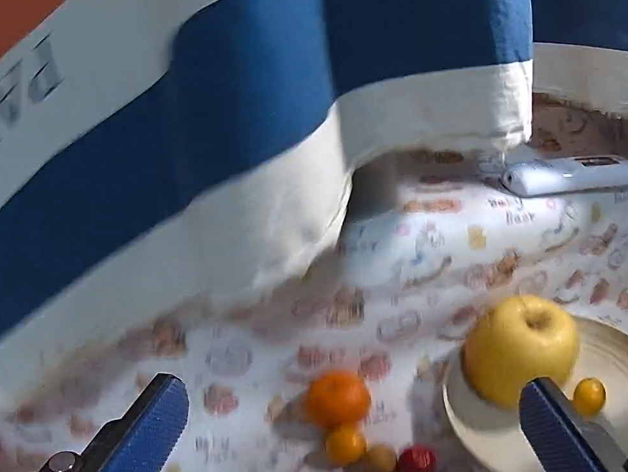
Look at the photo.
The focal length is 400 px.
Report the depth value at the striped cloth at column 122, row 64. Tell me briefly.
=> In camera coordinates, the striped cloth at column 122, row 64 has a depth of 0.151 meters.
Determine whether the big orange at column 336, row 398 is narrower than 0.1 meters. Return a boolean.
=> true
